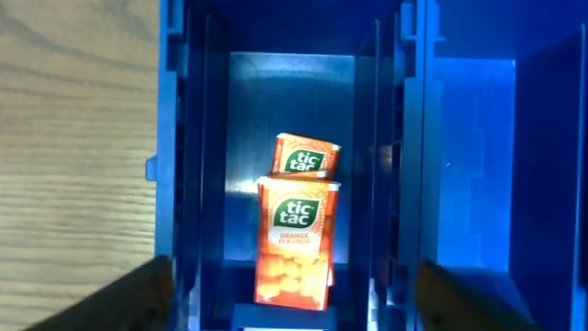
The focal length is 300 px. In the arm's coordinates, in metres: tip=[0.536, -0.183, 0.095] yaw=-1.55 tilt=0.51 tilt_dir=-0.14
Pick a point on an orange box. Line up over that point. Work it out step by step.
Orange box: at (297, 200)
Where the gripper would land: (285, 242)
Gap right in the picture ≈ 0.004 m
Gap up in the picture ≈ 0.021 m
Picture right, in the arm's axes = (cos(yaw), sin(yaw)) = (cos(-1.55), sin(-1.55)) = (0.021, -1.000)
Picture up, in the arm's axes = (-sin(yaw), cos(yaw)) = (1.000, 0.021)
Move = gap right × picture right + gap up × picture up = 0.004 × (0.021, -1.000) + 0.021 × (1.000, 0.021) = (0.021, -0.004) m
Goal = tip + move = (0.536, -0.183) + (0.021, -0.004) = (0.557, -0.187) m
Length of the move = √(0.021² + (-0.004)²) = 0.021 m
Lined up to begin with (within 0.02 m)? 0.021 ≥ 0.02, so no
